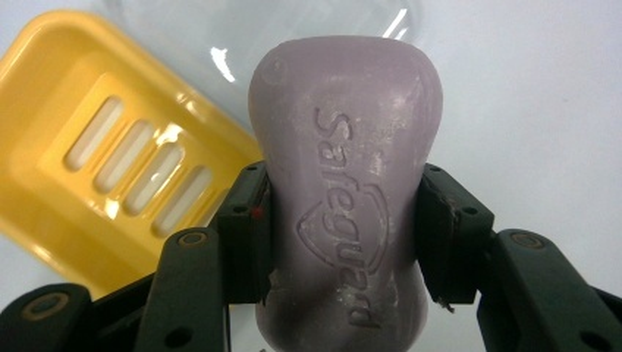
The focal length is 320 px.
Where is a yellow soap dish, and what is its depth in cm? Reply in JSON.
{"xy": [94, 147], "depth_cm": 15.0}
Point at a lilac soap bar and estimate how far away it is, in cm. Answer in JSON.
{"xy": [345, 182], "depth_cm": 6.8}
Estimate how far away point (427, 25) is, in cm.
15.6
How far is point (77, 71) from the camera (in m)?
0.138
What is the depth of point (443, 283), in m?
0.072
